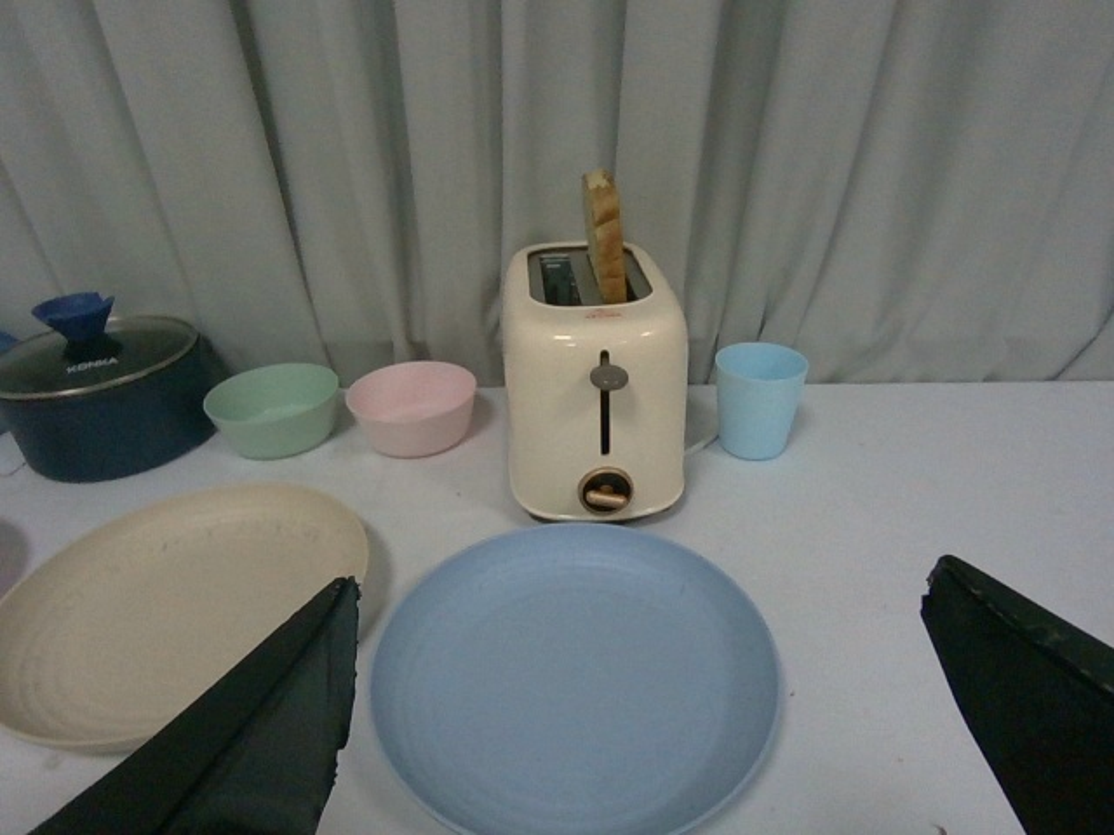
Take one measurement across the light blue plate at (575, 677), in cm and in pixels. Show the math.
Actual span ≈ 22.4 cm
Edges: (371, 680), (780, 680)
Apparent span = 780 - 371 = 409 px
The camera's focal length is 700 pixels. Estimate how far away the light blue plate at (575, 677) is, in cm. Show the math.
Distance from the camera = focal length * actual span / apparent span = 700 * 22.4 / 409 = 38.3 cm
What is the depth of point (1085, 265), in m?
0.624
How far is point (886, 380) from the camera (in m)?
0.700
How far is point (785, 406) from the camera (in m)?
0.566
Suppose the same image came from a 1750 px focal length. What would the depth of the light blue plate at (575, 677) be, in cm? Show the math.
Distance from the camera = focal length * actual span / apparent span = 1750 * 22.4 / 409 = 95.8 cm
